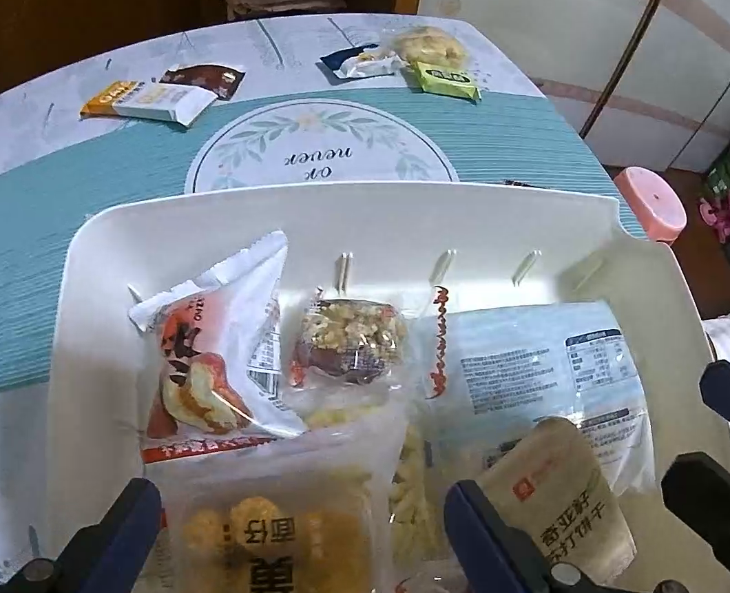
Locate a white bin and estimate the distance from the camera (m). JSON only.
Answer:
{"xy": [74, 293], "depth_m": 0.143}

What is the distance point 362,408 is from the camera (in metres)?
0.195

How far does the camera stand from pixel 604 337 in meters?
0.217

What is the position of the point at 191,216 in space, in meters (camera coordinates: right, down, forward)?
(-0.077, -0.039, 0.179)

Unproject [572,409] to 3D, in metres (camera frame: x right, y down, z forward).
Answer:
(0.114, 0.055, 0.204)

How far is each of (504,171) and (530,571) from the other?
1.059ft

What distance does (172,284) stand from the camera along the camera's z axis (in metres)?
0.204

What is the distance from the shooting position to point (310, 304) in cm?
22.5

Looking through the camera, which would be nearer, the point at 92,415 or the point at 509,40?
the point at 92,415

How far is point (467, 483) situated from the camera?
103 mm

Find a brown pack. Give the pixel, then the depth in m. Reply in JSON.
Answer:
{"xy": [204, 81], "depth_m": 0.329}

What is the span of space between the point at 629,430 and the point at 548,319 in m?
0.078

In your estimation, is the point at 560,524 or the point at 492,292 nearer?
the point at 560,524

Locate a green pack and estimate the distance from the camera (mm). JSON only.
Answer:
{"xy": [445, 79], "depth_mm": 366}

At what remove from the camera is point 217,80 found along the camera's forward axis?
33.3 centimetres

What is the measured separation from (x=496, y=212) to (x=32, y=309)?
0.958ft

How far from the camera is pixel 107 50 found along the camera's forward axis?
1092 mm

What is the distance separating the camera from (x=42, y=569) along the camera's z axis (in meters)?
0.051

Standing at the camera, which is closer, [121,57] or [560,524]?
[560,524]

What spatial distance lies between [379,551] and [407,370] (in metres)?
0.097

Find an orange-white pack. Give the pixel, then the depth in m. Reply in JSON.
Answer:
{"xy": [142, 103], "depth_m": 0.302}
